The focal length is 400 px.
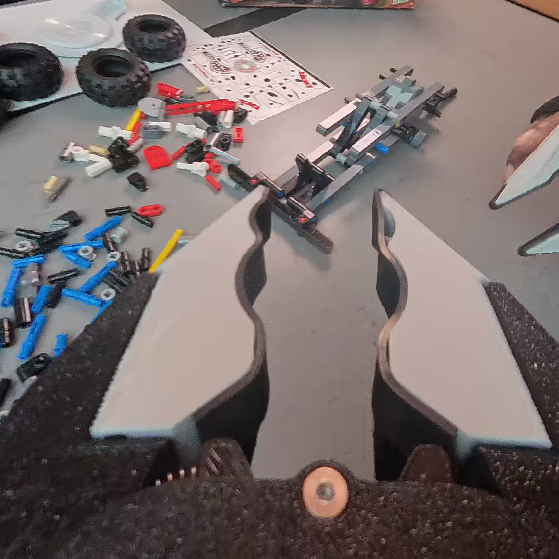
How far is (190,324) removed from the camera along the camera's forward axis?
0.280 ft

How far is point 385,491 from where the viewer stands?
54 mm

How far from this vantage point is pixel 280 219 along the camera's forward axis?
0.939 ft

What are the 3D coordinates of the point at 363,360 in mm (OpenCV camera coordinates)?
(50, 45, 234)

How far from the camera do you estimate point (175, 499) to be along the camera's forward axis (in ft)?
0.184

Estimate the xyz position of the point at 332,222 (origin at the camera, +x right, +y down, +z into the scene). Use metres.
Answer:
(0.041, -0.044, 0.288)

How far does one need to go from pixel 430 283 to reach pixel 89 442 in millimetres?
71

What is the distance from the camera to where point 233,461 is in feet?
0.205

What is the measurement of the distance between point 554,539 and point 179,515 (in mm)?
45

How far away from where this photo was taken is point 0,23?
0.384 metres

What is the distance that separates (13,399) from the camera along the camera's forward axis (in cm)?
21.4

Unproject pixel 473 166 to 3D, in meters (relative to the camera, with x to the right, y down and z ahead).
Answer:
(0.175, -0.103, 0.332)

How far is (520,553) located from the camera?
0.047 meters

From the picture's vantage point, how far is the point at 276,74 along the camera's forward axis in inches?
15.30
